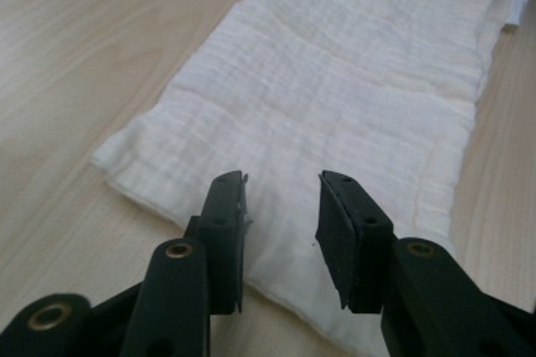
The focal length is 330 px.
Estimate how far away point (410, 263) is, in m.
0.064
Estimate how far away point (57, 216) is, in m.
0.124
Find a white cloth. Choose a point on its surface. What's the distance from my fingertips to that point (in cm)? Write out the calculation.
Where the fingertips would meet: pixel (280, 195), depth ~ 11.2 cm
White cloth: pixel (331, 83), depth ~ 17.7 cm
Ahead = object depth - fingertip depth = 17.7 - 11.2 = 6.5 cm
Right of the fingertips ~ 3.4 cm
Down from the fingertips ~ -5.8 cm
Straight-line distance = sqrt(ahead**2 + right**2 + down**2) = sqrt(6.5**2 + 3.4**2 + (-5.8)**2) = 9.4 cm
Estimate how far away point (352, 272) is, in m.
0.076
